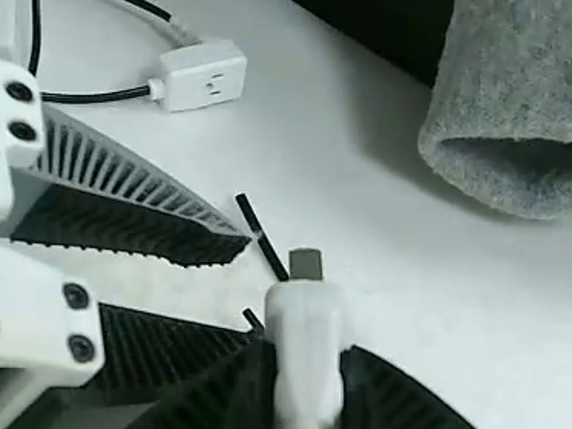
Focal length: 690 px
Report the point-to-point distance between the surface at column 489, row 161 and the surface at column 301, row 29. Answer in a sentence.
Answer:
The distance of the surface at column 489, row 161 from the surface at column 301, row 29 is about 19.0 centimetres.
Find the depth of the white two-prong plug near column 304, row 327. Answer in a sentence.
Answer:
The white two-prong plug near column 304, row 327 sits 13.4 centimetres from the camera.
Estimate depth: the surface at column 489, row 161. Answer in a sentence.
Answer:
The estimated depth of the surface at column 489, row 161 from the camera is 39.6 centimetres.
